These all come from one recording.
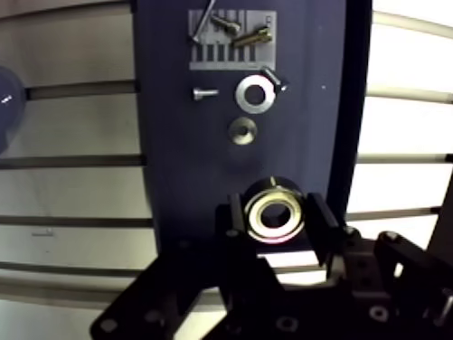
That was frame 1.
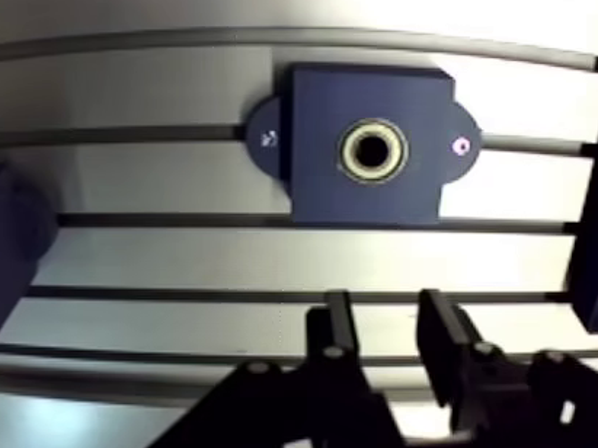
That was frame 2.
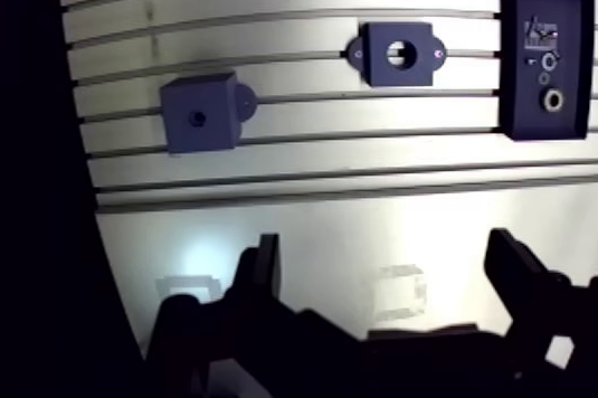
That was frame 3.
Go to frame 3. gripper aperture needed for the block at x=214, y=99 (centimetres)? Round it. 8
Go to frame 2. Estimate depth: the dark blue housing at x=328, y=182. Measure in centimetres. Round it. 26
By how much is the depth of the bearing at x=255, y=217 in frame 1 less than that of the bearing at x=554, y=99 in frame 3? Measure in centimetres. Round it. 32
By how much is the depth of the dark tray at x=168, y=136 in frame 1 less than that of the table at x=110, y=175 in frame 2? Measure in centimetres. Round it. 7
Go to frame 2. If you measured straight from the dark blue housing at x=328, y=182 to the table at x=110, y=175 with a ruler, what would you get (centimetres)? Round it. 12
